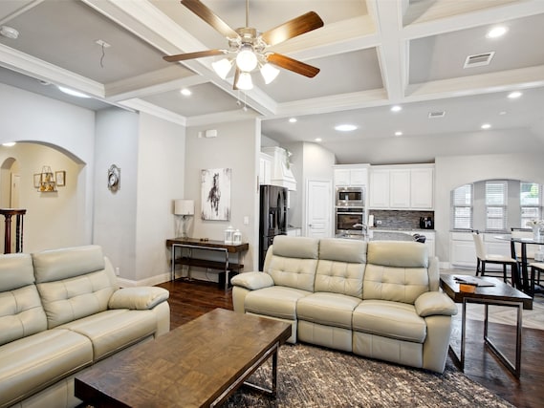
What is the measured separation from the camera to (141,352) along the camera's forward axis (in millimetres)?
1904

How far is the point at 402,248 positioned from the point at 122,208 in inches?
171

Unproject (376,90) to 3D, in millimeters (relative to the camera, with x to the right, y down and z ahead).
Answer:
(1473, -1608, 4249)

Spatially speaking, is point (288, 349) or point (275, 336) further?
point (288, 349)

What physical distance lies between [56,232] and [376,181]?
721cm

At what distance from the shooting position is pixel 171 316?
3757 mm

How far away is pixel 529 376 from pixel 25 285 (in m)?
4.15

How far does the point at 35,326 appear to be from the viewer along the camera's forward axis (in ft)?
7.44

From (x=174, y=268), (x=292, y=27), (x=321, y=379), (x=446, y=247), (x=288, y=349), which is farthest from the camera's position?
(x=446, y=247)

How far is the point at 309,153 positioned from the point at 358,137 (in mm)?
1184

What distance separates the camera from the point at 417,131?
6174 mm

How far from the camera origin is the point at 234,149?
5.39 m

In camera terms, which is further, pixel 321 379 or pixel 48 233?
pixel 48 233

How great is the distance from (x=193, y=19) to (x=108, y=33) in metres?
0.92

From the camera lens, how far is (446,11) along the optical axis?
242 cm

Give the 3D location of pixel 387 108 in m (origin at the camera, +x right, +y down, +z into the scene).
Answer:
(1.84, -1.52, 4.79)

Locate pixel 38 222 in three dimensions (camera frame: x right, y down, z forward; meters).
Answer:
(-4.68, 0.36, 6.10)

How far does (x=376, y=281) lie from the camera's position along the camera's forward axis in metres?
3.24

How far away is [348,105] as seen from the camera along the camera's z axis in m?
4.47

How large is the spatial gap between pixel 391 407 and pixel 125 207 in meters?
4.61

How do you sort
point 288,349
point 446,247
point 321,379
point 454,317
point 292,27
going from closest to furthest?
point 292,27 → point 321,379 → point 288,349 → point 454,317 → point 446,247

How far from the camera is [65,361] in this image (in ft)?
6.33

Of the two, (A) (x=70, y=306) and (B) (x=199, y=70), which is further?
(B) (x=199, y=70)
